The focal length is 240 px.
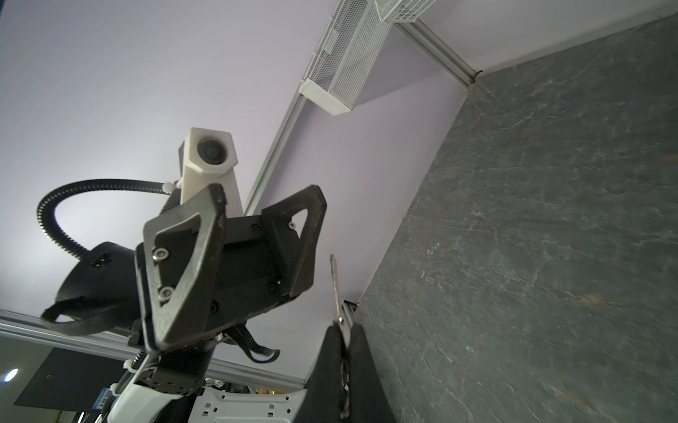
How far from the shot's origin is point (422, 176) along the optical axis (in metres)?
0.66

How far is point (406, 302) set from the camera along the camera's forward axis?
1.729 ft

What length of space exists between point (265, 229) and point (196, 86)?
524mm

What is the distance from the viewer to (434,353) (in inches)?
16.55

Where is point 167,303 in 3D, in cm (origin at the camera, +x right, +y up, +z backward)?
(-8.9, -4.7, -12.0)

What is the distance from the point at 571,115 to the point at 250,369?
0.95m

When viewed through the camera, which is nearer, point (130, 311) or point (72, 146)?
point (130, 311)

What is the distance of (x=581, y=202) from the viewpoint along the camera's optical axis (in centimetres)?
31.8

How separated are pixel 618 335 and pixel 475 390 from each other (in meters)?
0.18

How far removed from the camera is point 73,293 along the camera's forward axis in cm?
17.2

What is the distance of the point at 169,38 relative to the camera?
0.52 metres

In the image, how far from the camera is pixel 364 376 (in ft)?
0.22

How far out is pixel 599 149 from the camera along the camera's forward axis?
1.061ft

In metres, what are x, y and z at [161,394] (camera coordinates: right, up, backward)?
(-0.189, -0.187, -0.248)

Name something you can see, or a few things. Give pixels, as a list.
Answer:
- small silver key [334,282]

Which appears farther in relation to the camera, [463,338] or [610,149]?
[463,338]

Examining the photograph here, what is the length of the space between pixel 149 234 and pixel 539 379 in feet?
1.37
